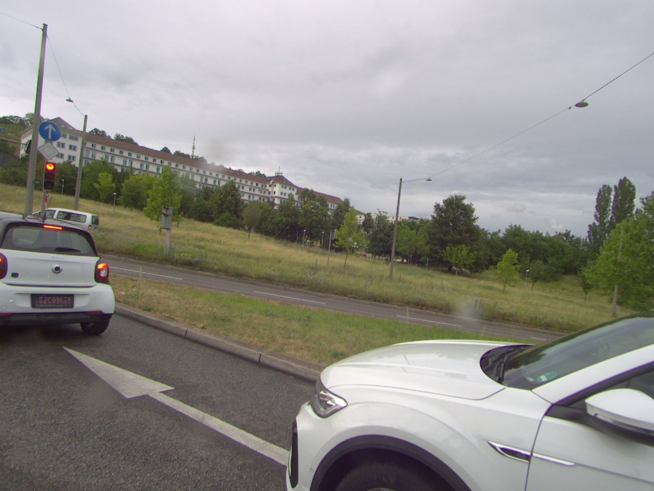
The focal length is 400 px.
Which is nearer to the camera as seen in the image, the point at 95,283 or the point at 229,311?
the point at 95,283

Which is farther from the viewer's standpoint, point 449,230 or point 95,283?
point 449,230

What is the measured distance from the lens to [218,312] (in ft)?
28.6

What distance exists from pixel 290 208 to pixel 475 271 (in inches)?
1461

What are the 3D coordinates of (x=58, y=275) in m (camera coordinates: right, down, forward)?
(-3.34, 0.36, 5.09)

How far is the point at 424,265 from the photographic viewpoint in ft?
247

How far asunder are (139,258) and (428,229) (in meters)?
64.2

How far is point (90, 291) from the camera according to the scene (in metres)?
5.37

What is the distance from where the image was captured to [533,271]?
6938 centimetres

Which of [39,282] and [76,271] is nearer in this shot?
[39,282]

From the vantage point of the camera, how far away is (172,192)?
4419cm

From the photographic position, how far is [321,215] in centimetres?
7980

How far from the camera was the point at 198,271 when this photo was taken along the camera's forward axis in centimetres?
2048

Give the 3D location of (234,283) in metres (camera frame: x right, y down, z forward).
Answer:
(-4.41, 1.73, 19.27)

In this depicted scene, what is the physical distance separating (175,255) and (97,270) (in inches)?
639

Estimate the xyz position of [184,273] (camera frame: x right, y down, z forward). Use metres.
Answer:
(-6.83, 1.31, 19.44)

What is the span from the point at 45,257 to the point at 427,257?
73.9 meters

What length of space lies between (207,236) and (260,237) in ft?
88.7

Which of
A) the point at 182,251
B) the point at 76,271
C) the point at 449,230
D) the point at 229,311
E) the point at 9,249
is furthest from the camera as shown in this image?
the point at 449,230

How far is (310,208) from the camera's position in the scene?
262 ft

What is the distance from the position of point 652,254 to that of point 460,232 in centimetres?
5061

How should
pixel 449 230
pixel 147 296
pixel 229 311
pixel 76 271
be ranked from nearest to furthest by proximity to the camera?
1. pixel 76 271
2. pixel 229 311
3. pixel 147 296
4. pixel 449 230

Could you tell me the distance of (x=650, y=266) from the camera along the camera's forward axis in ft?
82.6
